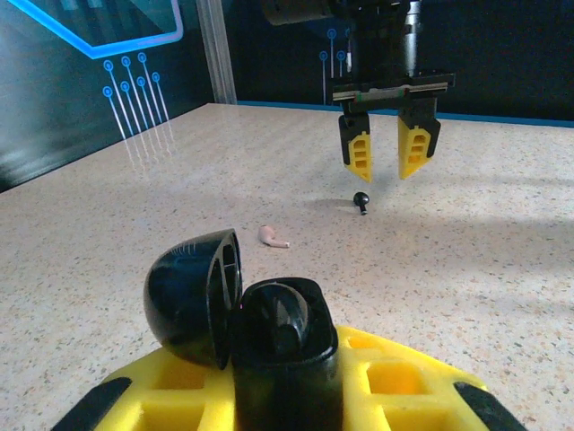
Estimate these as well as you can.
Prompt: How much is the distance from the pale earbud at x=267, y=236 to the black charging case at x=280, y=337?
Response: 0.270 metres.

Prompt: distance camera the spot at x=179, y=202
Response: 0.417 metres.

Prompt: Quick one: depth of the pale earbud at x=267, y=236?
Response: 0.328 metres.

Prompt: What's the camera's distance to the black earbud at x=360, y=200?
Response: 0.364 metres.

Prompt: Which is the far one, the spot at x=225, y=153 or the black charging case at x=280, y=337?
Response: The spot at x=225, y=153.

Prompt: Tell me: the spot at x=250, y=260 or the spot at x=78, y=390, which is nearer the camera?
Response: The spot at x=78, y=390.

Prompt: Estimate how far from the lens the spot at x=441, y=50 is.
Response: 0.582 metres.

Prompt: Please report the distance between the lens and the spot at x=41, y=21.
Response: 0.497 metres.

